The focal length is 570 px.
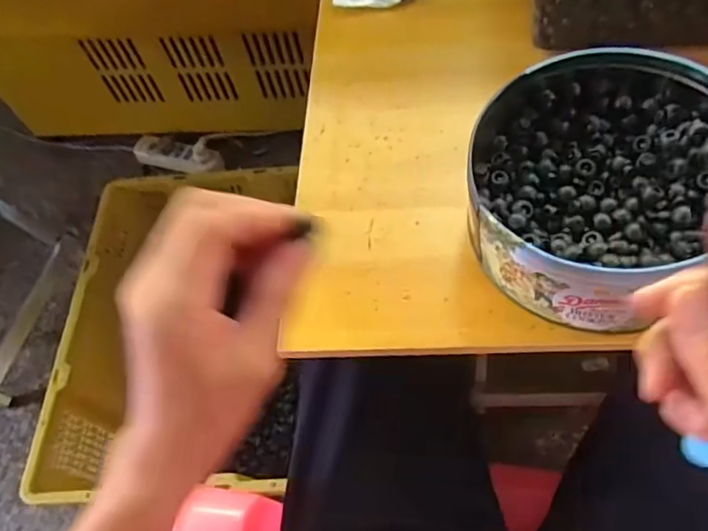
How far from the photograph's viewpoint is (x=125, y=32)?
3.633ft

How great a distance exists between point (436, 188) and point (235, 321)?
23.9 cm

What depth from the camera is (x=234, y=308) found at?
0.26 metres

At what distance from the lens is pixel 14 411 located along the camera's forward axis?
1.01m

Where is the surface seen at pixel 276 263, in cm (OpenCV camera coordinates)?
(-3.5, 0.0, 27.9)

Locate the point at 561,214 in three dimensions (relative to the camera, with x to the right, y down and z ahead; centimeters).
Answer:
(14.8, -3.5, 39.0)

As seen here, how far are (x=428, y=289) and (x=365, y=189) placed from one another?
10.5 centimetres

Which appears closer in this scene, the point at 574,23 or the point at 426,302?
the point at 426,302

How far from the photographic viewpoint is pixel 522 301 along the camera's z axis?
0.38m

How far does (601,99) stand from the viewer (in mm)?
419

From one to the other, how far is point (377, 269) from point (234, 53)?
803 mm

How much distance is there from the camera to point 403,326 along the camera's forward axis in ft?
1.28

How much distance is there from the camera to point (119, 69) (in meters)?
1.18

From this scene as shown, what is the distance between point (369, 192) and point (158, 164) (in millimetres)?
903

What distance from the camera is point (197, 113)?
1.22 m

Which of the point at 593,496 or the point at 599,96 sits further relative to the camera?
the point at 593,496

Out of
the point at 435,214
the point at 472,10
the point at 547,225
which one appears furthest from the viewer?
the point at 472,10

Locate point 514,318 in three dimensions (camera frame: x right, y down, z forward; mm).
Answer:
(113, 38, 380)

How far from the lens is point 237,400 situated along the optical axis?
0.877 feet

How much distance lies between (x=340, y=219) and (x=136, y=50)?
85.5 cm

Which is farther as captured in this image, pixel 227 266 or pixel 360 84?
pixel 360 84

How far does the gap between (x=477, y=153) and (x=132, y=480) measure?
0.31 m

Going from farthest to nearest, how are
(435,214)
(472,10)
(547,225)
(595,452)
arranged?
(472,10) → (595,452) → (435,214) → (547,225)
